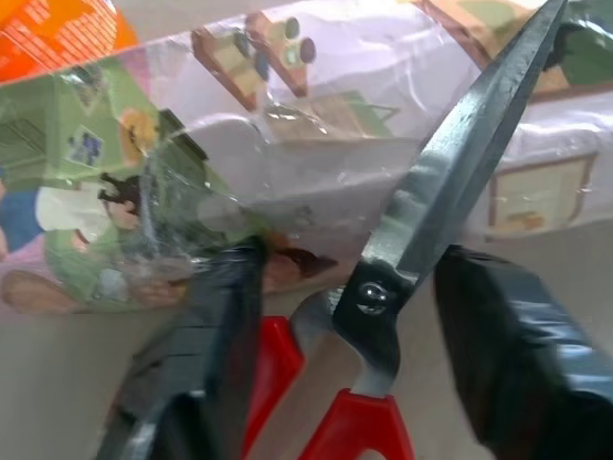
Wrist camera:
What's the distance from my viewpoint to pixel (104, 111)? 10.9 cm
How far into the scene is the scissors at (421, 237), counting from the camera? 8.8 cm
What depth does the camera see pixel (539, 146) at? 8.5 cm
How far does pixel (453, 66) lie from the point of view of this shot? 8.9 cm
What depth would a depth sensor at the camera report for pixel (318, 451)? 9.8 cm
Please determine whether pixel (542, 4) is closer to the camera than pixel (50, 216). (yes/no) yes
In this picture, how far from the camera is pixel (608, 0)? 8.5 cm
